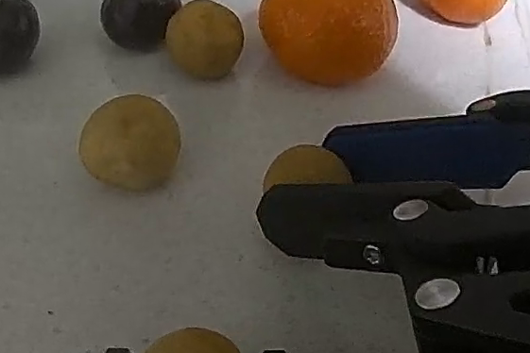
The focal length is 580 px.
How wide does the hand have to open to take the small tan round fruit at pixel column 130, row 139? 0.027m.
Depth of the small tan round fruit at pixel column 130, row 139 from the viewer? 0.152m.
